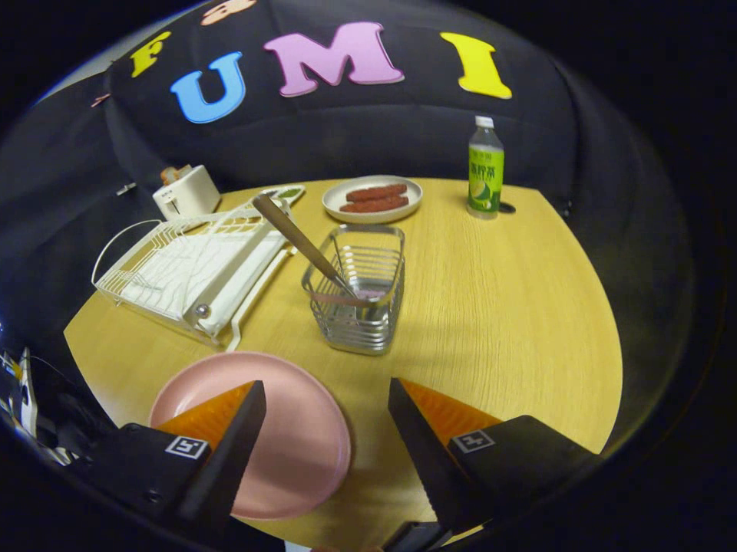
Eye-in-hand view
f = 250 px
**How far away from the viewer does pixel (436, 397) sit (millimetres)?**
about 113 mm

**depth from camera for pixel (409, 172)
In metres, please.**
about 0.659 m

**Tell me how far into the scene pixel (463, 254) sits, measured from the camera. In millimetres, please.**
about 347 mm

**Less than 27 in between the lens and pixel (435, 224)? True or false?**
true

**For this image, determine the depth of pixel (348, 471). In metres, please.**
about 0.141 m

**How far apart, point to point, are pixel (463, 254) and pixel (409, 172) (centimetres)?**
about 43.3 cm

